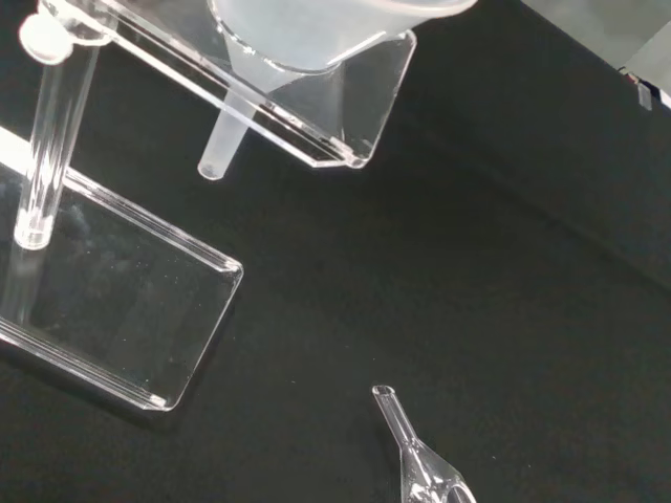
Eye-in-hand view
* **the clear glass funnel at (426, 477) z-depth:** 34 centimetres.
